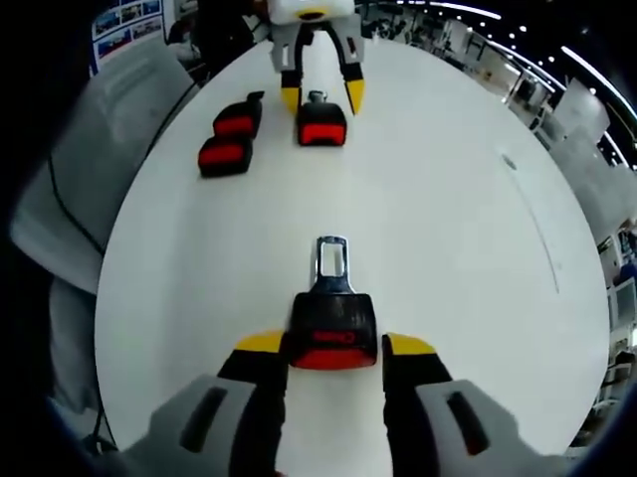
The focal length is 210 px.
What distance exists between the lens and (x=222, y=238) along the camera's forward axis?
0.506 ft

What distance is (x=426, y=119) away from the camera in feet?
0.90

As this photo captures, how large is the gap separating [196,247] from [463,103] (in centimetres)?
64.2

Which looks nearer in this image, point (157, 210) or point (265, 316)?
point (265, 316)

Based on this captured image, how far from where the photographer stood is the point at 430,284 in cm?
15.1

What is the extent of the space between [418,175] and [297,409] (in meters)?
0.24

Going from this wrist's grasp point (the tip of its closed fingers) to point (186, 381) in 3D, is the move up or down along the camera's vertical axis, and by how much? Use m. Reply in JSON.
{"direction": "down", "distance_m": 0.037}

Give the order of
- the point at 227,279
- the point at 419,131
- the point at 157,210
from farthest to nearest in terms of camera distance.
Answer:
the point at 419,131 → the point at 157,210 → the point at 227,279

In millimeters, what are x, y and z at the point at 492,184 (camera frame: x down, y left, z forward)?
(-86, -238, 223)

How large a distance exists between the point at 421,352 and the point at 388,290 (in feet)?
0.23

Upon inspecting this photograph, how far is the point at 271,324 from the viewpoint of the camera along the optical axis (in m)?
0.13

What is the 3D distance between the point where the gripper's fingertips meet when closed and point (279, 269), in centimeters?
6.1

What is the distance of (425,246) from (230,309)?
16.1 centimetres

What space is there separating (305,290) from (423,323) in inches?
3.59

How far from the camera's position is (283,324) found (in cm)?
13.1

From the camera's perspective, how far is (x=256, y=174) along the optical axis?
186 mm

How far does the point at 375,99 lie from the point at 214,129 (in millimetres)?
256

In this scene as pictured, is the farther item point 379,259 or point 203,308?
point 379,259

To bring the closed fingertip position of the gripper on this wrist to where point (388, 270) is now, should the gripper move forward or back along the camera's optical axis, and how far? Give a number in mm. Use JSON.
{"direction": "forward", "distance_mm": 29}

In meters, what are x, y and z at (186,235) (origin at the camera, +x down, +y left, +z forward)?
(-0.008, 0.119, 0.153)

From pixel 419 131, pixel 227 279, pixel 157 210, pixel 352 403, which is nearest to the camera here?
pixel 352 403

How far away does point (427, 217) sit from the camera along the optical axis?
0.591 ft

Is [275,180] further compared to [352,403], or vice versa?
[275,180]

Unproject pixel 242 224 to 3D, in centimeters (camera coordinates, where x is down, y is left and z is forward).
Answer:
(-1.6, 6.7, 16.1)

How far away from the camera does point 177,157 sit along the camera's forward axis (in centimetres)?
19.5

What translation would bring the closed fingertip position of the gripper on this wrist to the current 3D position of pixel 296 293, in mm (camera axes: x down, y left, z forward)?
(-28, 24, 16)

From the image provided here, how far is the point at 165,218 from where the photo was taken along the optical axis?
0.16m
